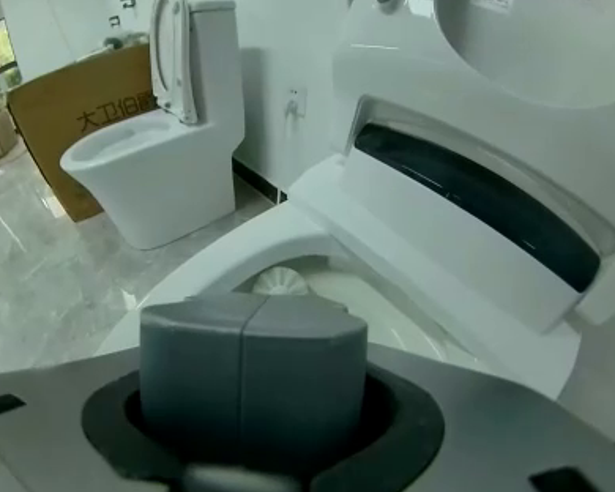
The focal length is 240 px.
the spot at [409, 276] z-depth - 25.5 centimetres
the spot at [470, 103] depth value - 17.3 centimetres
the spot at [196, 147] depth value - 60.8 centimetres
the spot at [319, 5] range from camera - 38.4 centimetres
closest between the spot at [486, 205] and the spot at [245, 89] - the spot at [486, 205]
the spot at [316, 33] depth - 43.6 centimetres
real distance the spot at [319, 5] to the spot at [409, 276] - 57.9 centimetres
